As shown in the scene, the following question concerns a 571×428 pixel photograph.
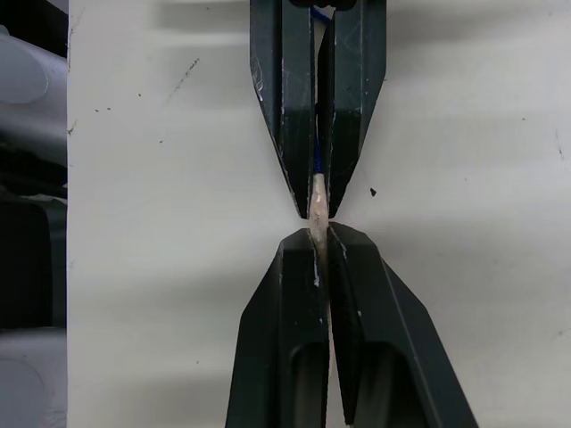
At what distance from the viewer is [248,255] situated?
0.356ft

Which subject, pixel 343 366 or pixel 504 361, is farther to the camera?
pixel 504 361

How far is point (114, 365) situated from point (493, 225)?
125mm

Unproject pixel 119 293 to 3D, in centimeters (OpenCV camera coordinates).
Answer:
(-5.1, 2.5, 10.7)

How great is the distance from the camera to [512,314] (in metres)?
0.10

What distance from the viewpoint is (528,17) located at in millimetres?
130

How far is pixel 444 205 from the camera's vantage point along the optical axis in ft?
0.37

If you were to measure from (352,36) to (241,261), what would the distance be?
0.07 metres

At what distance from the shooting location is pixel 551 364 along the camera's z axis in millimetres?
102

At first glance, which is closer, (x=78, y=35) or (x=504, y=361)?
(x=504, y=361)

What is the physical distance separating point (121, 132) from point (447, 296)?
11.9cm

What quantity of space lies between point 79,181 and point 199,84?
0.05m

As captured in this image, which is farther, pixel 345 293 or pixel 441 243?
pixel 441 243

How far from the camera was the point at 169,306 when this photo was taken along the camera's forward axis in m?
0.11

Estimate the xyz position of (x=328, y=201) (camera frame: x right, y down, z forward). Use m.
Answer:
(0.012, -0.002, 0.094)

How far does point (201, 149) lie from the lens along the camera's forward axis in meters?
0.12

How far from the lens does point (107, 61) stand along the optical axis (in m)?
0.13
